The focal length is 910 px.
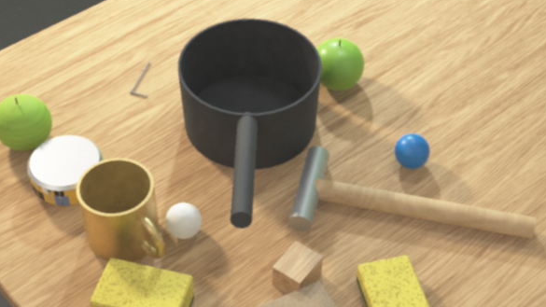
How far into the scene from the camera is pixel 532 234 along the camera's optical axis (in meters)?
1.009

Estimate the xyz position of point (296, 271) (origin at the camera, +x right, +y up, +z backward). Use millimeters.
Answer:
(25, -124, -952)

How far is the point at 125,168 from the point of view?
0.996 meters

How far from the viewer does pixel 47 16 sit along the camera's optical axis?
252.9cm

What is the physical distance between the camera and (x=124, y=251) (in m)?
0.981

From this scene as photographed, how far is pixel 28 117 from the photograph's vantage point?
1.065 m

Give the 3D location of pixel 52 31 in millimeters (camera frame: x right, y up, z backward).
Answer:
(-300, 166, -1256)

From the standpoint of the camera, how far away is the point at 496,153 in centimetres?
111.4

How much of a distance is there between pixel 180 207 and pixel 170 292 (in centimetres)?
11.1

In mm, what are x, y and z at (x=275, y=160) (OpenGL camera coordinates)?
(3, -8, -1086)

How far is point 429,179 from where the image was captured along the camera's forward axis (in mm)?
1083

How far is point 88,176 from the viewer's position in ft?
3.216

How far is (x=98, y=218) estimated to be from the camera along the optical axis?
94.2 centimetres
